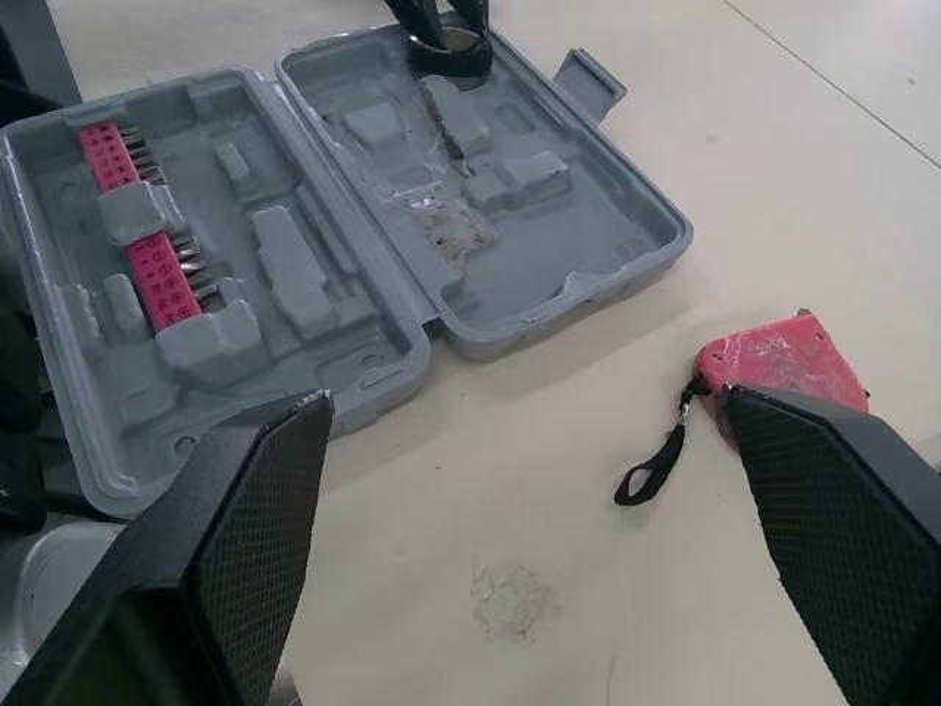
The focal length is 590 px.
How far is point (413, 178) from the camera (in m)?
0.275
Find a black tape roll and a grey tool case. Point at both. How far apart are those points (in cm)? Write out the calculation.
Black tape roll: pixel (468, 55), depth ≈ 30.1 cm
Grey tool case: pixel (363, 202), depth ≈ 24.6 cm
Offset in the image plane ≈ 10.1 cm
Depth offset = 30.1 - 24.6 = 5.5 cm
Distance = √(offset in the image plane² + depth offset²) = √(10.1² + 5.5²) = 11.5 cm
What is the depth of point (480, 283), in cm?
24.4
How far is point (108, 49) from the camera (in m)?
0.321
